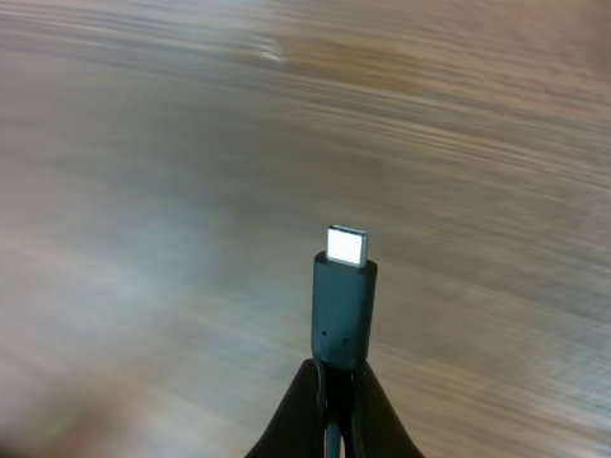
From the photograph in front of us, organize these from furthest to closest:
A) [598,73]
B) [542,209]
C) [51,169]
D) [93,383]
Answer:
[93,383]
[51,169]
[542,209]
[598,73]

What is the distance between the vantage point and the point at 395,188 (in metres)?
0.182

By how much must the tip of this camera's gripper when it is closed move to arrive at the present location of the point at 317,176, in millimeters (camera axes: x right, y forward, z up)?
(-1, 99, 59)

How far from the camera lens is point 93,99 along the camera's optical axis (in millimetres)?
224

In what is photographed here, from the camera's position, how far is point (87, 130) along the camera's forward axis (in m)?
0.231

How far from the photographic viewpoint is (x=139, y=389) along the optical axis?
27.9 centimetres

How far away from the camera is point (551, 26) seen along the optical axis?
0.474 feet

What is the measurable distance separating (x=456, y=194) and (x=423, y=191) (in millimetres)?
14

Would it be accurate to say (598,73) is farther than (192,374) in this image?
No

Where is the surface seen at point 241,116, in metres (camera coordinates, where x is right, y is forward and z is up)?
(-0.030, 0.198, 0.053)

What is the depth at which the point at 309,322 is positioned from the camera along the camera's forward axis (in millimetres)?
219

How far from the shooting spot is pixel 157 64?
0.205 metres

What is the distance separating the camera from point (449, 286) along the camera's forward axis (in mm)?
187

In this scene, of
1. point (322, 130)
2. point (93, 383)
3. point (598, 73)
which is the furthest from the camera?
point (93, 383)

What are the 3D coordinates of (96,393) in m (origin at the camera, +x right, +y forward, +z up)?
(-0.144, 0.295, -0.114)

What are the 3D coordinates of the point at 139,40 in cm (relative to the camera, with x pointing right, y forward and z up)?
(-8.0, 20.4, 9.1)

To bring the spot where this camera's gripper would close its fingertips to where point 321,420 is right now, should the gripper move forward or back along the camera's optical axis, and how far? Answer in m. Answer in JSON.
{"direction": "back", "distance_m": 0.022}

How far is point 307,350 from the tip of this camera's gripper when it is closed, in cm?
13.4

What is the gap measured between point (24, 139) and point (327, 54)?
0.186 metres

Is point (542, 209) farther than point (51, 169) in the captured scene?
No

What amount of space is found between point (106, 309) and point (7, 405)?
15.2cm

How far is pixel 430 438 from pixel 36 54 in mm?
292

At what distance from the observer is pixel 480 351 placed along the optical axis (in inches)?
7.51

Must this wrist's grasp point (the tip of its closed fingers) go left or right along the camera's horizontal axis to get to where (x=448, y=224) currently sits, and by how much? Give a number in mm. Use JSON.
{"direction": "right", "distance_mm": 56}

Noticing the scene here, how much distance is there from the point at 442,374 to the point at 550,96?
0.136m

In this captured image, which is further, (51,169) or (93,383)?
(93,383)

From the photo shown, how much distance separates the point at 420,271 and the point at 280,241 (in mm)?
71
